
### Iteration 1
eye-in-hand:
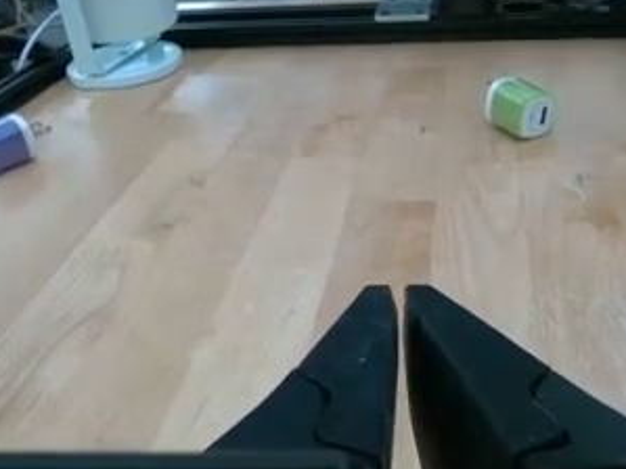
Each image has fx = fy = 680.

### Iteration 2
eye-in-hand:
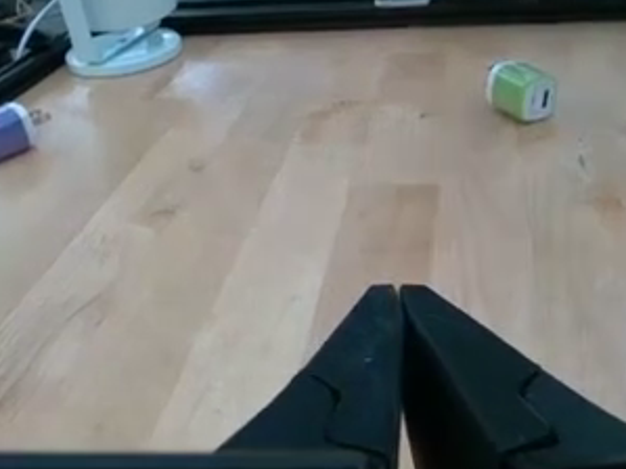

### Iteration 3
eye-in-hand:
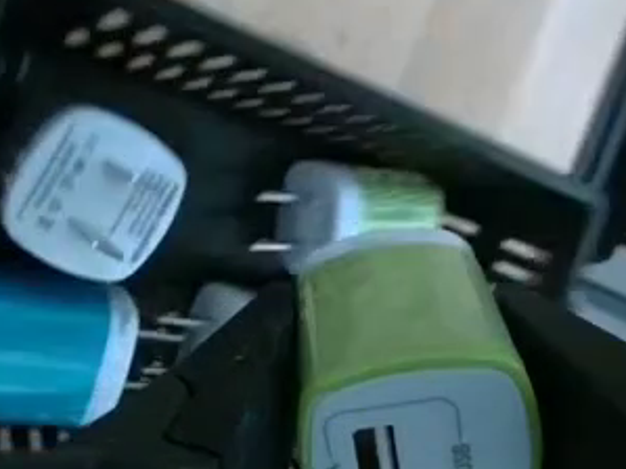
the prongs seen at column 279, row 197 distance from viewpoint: 0.179 m
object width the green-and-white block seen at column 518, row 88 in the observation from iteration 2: 0.043 m
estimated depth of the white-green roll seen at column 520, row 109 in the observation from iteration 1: 0.421 m
